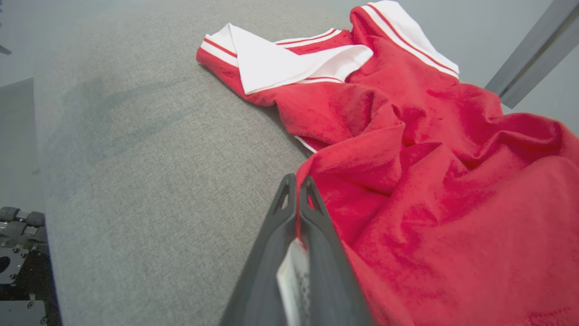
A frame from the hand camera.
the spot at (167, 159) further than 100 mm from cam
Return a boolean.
true
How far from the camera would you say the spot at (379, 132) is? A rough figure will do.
12 cm
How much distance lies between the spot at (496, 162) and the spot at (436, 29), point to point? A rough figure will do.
55 cm
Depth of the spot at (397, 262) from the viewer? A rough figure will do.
11 cm
